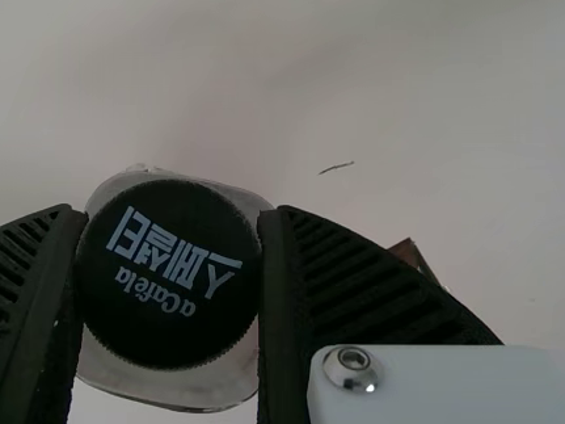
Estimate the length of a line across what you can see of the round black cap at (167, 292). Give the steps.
Actual span ≈ 3.9 cm
Edge pixels: (167, 180), (167, 368)
Span in the image = 368 − 180 = 188 px
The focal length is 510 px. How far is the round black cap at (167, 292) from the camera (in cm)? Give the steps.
Depth = focal length × actual span / span in the image = 510 × 3.9 / 188 = 10.6 cm
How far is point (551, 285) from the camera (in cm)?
29.7
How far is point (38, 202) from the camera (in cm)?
28.1
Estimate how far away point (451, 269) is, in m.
0.294
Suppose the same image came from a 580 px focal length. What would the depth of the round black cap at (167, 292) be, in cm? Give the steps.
Depth = focal length × actual span / span in the image = 580 × 3.9 / 188 = 12.0 cm
